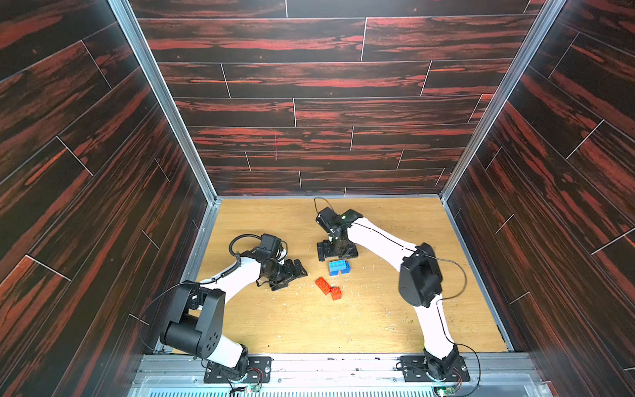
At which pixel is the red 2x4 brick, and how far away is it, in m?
(324, 287), 0.910 m
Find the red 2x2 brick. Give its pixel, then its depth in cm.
(336, 293), 87.4 cm
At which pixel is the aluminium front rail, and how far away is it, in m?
(373, 376), 0.745 m
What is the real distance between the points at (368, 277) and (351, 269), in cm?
7.4
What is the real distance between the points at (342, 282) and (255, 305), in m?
0.338
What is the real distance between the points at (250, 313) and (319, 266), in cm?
31.1
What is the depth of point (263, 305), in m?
0.890
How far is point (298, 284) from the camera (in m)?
0.933
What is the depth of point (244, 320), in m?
0.853
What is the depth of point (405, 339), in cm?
81.7
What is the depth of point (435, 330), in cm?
60.4
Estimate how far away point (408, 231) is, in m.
1.096
